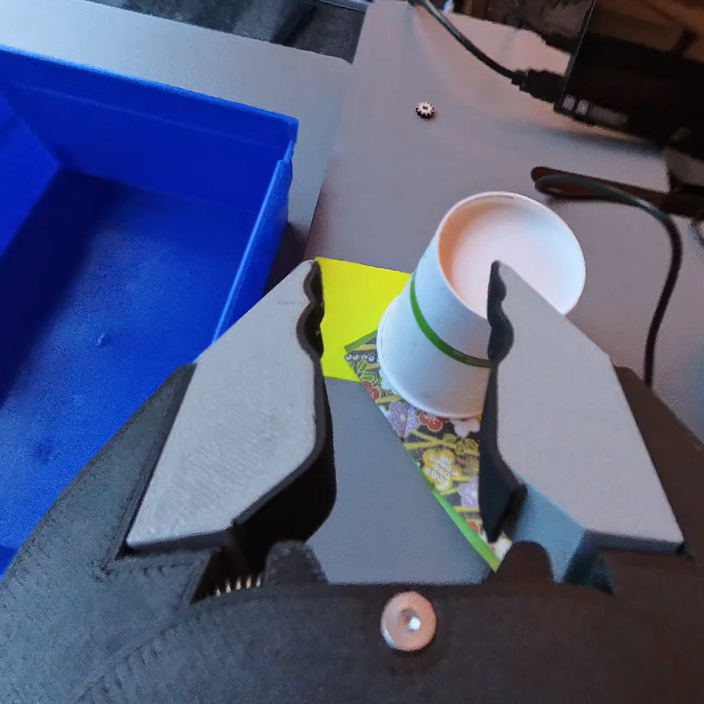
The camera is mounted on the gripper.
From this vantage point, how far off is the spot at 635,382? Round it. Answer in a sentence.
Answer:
Seen from the camera, the spot at 635,382 lies at a depth of 8 cm.
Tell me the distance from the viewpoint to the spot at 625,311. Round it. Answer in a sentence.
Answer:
Looking through the camera, the spot at 625,311 is about 29 cm away.
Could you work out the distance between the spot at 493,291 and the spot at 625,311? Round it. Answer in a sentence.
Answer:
The vector from the spot at 493,291 to the spot at 625,311 has a length of 23 cm.
